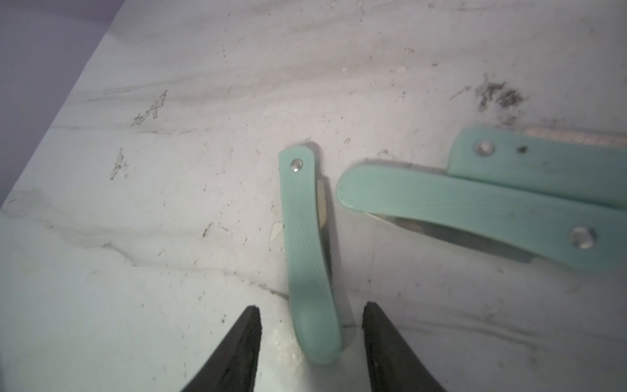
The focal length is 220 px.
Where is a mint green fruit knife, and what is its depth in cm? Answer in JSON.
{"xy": [312, 305], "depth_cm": 9.8}
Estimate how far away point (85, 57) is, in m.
0.278
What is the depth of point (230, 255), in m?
0.131
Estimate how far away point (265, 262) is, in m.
0.121
